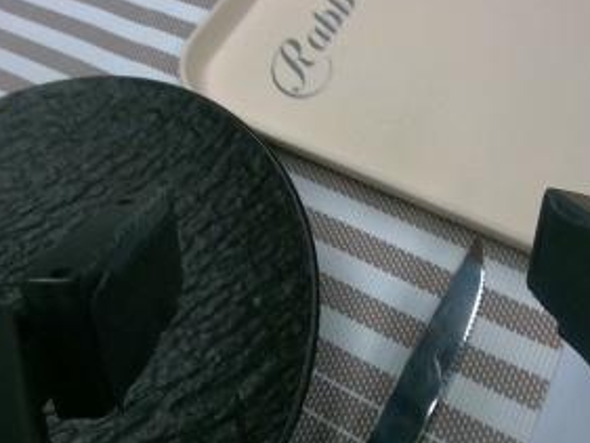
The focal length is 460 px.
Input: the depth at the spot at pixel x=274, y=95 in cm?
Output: 21.6 cm
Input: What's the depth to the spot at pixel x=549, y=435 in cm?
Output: 14.3 cm
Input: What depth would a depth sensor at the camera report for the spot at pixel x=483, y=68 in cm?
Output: 20.4 cm
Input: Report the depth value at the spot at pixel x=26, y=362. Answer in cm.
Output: 6.2 cm
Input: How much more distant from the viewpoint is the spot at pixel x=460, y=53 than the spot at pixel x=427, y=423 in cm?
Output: 5.9 cm
